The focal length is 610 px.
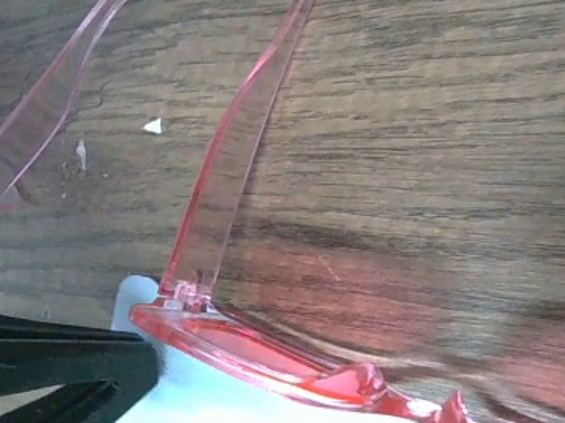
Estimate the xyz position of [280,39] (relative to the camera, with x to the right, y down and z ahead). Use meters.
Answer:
(0.000, -0.049, 0.180)

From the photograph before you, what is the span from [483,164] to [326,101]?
48 mm

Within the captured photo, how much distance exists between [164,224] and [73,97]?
0.192 feet

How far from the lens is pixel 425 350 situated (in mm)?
154

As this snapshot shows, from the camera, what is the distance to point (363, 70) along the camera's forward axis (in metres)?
0.17

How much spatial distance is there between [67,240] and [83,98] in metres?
0.05

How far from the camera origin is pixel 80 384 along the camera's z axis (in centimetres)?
19.6

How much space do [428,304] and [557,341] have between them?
33 mm

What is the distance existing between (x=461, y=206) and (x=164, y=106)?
4.16 inches

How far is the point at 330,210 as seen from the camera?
0.559 ft

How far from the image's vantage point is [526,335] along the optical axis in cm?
13.9

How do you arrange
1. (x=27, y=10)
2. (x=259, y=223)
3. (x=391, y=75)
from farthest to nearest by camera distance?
(x=27, y=10) → (x=259, y=223) → (x=391, y=75)

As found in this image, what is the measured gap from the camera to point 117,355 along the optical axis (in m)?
0.19

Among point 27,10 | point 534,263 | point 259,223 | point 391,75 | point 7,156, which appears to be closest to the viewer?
point 534,263

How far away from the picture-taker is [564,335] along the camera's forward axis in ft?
0.44

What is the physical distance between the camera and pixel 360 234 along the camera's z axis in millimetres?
165

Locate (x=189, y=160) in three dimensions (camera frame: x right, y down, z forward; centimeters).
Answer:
(-2.9, -1.6, 20.0)

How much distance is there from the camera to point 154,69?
20.8cm

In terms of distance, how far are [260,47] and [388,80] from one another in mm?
43

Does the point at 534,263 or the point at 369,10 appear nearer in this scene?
the point at 534,263

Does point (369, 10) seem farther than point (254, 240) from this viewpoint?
No

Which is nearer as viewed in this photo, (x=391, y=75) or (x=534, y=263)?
(x=534, y=263)

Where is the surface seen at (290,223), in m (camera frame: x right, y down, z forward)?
(0.003, 0.004, 0.178)
